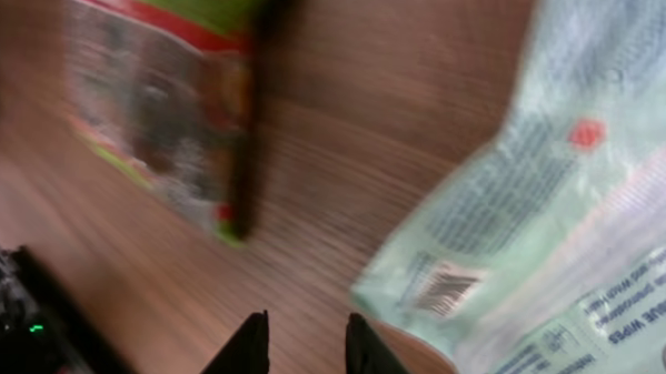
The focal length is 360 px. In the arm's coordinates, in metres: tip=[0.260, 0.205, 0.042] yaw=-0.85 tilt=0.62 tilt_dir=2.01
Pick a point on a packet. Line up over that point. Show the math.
Packet: pixel (534, 226)
Where the gripper would land: (386, 260)
Gap right in the image ≈ 0.045 m
Gap up in the image ≈ 0.023 m
Image right, in the arm's axes = (cos(yaw), sin(yaw)) = (cos(-0.85), sin(-0.85)) = (0.660, -0.751)
Image up, in the arm's axes = (-sin(yaw), cos(yaw)) = (0.751, 0.660)
Move = gap right · image right + gap up · image up = 0.045 · (0.660, -0.751) + 0.023 · (0.751, 0.660) = (0.047, -0.019) m
New position = tip + move = (0.260, 0.205) + (0.047, -0.019) = (0.307, 0.186) m
Length of the move = √(0.047² + (-0.019)²) = 0.051 m
Lined up before moving (within 0.02 m)? 0.051 ≥ 0.02, so no
